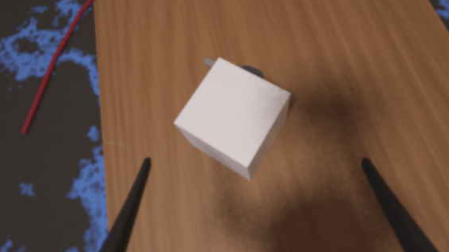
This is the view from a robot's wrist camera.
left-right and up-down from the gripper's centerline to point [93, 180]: left: 10.7 cm / down: 8.5 cm
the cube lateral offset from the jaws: left: 0.7 cm
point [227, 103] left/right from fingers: left: 1.1 cm
